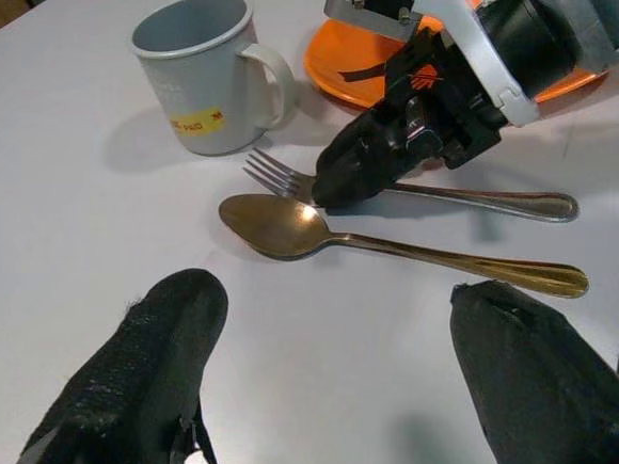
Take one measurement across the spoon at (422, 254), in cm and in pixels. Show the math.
Real size ≈ 19.6 cm
Endpoints: (220, 217), (587, 285)
Size in the image = √((587 − 220)² + (285 − 217)²) = 373 px
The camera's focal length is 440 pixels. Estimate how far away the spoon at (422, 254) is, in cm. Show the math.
Depth = focal length × real size / size in the image = 440 × 19.6 / 373 = 23.1 cm
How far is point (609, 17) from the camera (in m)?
0.153
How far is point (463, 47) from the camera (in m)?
0.171
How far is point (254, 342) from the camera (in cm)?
21.8
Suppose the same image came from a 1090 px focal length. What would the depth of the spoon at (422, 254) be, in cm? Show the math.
Depth = focal length × real size / size in the image = 1090 × 19.6 / 373 = 57.3 cm
